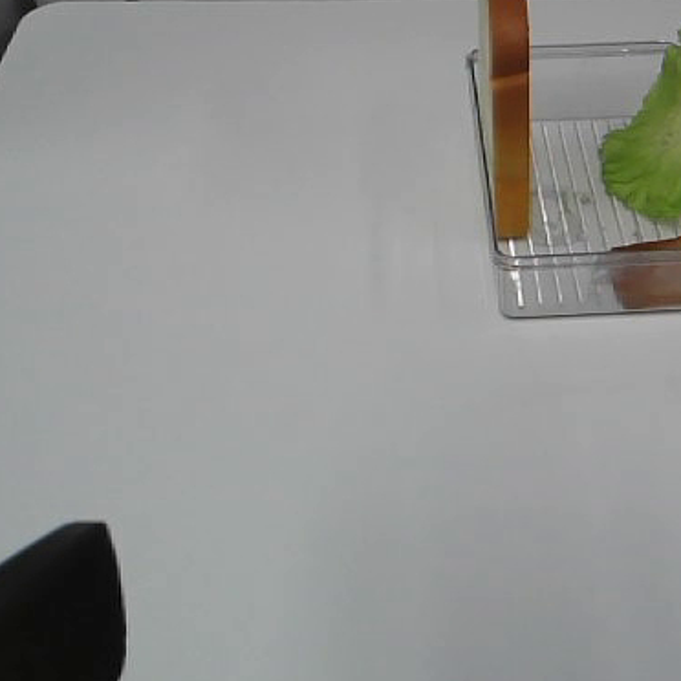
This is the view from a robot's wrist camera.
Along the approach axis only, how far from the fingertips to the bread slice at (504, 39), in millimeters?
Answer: 366 mm
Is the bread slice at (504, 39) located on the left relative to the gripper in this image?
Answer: No
